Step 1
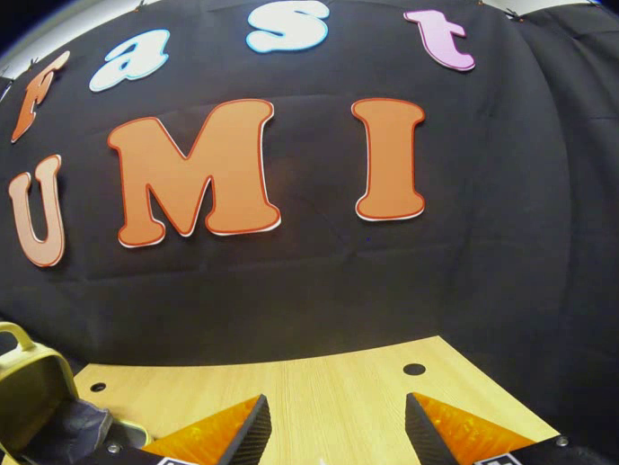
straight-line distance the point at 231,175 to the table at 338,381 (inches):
20.6
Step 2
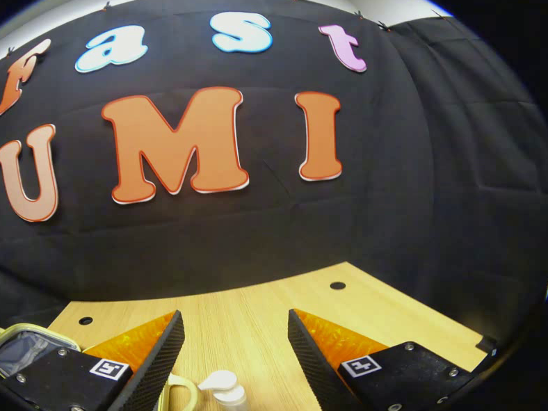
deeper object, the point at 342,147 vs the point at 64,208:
point at 342,147
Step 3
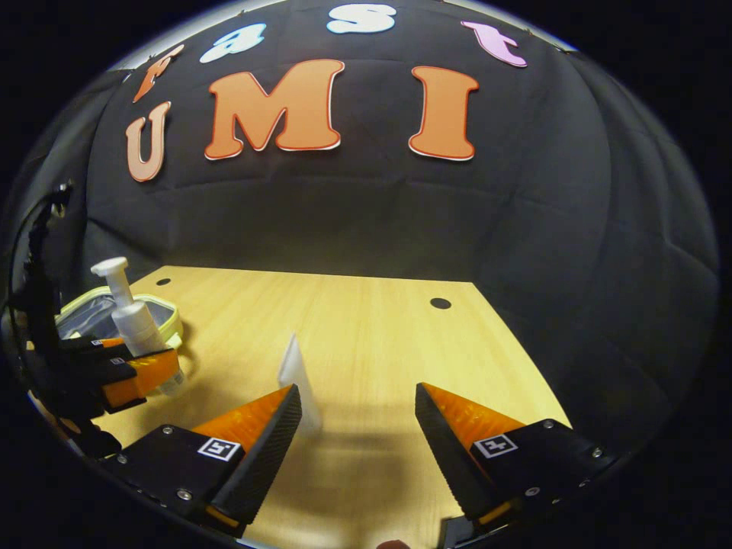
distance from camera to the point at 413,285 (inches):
25.4
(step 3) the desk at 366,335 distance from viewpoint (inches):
17.4
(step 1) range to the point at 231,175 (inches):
20.6
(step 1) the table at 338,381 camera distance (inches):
21.0
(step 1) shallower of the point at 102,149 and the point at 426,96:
point at 102,149
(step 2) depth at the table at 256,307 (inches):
22.4
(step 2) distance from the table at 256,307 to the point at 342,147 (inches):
23.5
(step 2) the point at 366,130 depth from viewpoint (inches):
27.0
